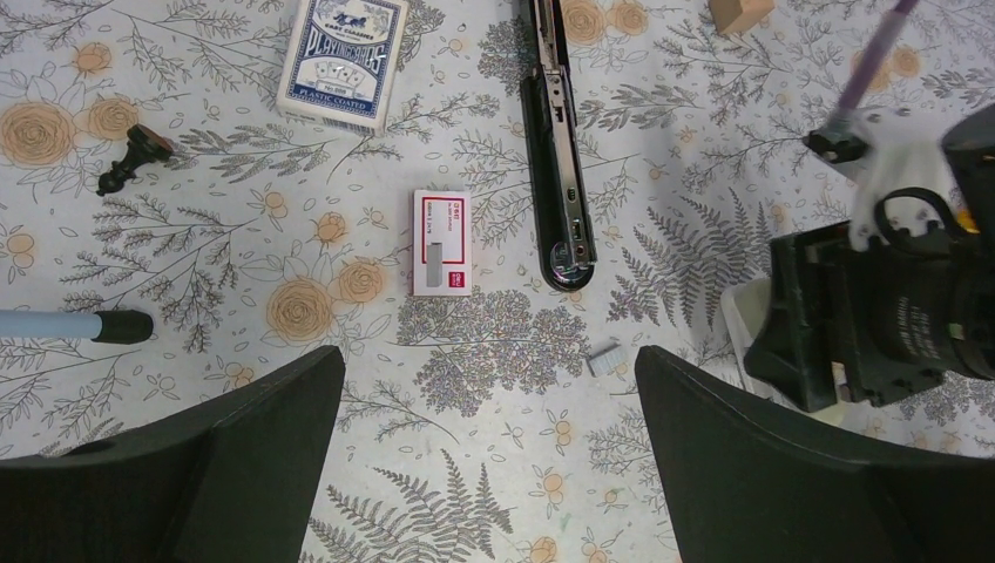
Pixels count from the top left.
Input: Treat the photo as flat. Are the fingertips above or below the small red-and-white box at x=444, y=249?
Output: below
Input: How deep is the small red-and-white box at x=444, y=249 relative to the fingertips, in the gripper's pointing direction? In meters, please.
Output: 0.142
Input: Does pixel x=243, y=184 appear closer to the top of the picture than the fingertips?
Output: yes
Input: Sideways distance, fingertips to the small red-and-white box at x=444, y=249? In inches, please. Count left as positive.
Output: +1.3
